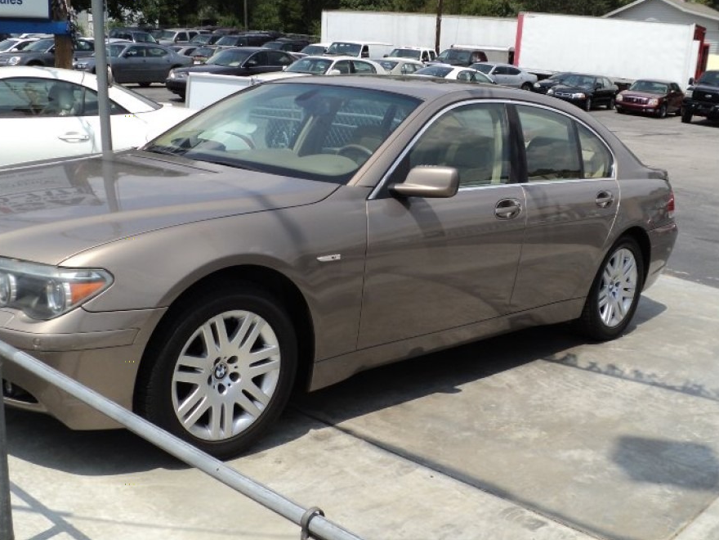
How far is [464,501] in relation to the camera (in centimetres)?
389

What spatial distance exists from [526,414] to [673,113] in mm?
34345

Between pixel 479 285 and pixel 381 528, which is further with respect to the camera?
pixel 479 285

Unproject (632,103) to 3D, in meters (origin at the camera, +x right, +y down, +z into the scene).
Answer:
(10.31, -6.27, 35.45)

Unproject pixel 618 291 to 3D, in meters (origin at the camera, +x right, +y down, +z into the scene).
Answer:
(1.72, 0.14, 6.25)

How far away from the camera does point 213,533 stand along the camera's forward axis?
3442 mm

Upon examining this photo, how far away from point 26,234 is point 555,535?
2.36 meters

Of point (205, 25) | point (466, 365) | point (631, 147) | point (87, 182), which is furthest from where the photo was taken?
point (205, 25)

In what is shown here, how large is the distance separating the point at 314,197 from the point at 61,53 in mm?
8481

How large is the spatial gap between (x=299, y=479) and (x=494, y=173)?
2.11 meters

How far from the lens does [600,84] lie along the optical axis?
36.6 m

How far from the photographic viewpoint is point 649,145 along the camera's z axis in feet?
79.2

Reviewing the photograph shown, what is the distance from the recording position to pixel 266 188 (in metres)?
4.34

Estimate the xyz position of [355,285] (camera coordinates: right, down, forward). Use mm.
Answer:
(-20, 73, 4334)

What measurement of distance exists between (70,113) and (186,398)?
16.6 feet

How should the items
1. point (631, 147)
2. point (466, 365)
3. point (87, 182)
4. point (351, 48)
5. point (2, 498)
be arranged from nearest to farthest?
point (2, 498) < point (87, 182) < point (466, 365) < point (631, 147) < point (351, 48)

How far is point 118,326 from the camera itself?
11.7 feet

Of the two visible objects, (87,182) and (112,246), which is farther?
(87,182)

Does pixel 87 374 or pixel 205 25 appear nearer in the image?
pixel 87 374

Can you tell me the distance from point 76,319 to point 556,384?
9.59 feet

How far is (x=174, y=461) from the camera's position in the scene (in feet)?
13.0

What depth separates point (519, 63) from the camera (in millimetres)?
43559

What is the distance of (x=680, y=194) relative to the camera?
48.0ft
